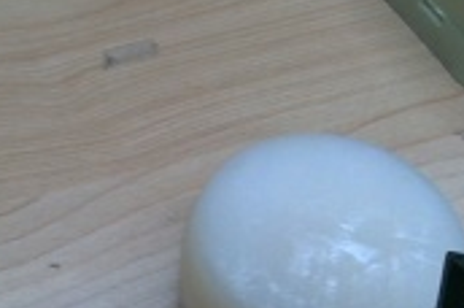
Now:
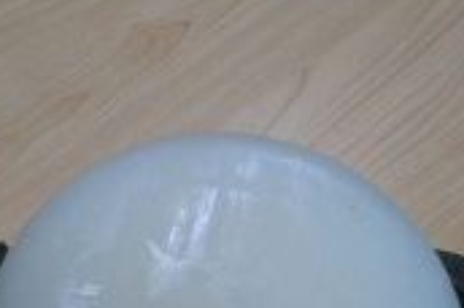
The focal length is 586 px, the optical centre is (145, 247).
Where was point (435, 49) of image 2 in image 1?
out of view
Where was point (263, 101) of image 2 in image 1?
out of view
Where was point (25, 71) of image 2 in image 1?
out of view
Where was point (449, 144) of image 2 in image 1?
out of view
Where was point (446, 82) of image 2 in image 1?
out of view
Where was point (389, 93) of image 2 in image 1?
out of view
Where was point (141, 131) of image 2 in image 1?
out of view
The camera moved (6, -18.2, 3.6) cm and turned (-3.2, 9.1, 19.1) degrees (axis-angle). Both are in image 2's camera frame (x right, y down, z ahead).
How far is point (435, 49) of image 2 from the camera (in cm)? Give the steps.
Same point in image 1: out of view, so can't triangulate
Depth by eye ≈ 27.8 cm
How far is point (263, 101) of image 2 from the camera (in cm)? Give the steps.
Same point in image 1: out of view, so can't triangulate
Depth by eye ≈ 26.4 cm
